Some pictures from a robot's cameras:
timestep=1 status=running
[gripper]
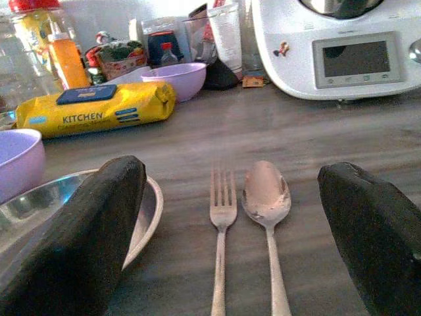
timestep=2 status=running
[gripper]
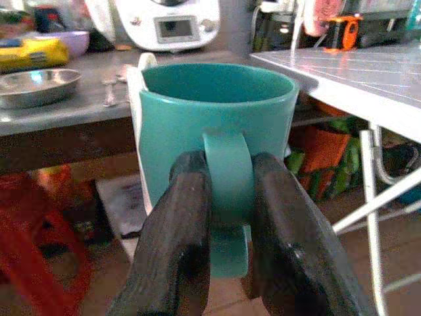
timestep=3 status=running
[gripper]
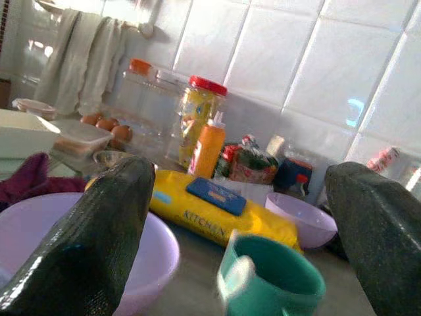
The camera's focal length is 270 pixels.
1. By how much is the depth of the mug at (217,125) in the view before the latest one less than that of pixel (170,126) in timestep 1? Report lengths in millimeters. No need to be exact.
331
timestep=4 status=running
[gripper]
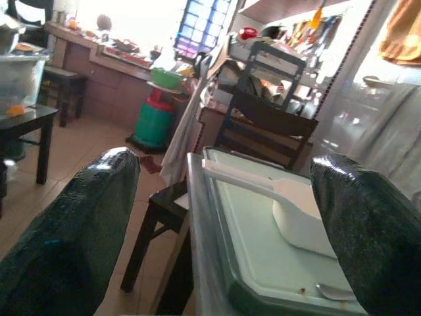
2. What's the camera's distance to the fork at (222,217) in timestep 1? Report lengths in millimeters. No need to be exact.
211
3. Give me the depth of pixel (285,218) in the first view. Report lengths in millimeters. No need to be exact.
204
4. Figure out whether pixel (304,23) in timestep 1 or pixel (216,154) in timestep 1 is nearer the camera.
pixel (216,154) in timestep 1
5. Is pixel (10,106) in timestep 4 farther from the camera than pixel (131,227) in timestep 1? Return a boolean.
true
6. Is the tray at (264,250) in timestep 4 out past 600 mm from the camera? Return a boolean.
false
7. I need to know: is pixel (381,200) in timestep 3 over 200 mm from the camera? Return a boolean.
false
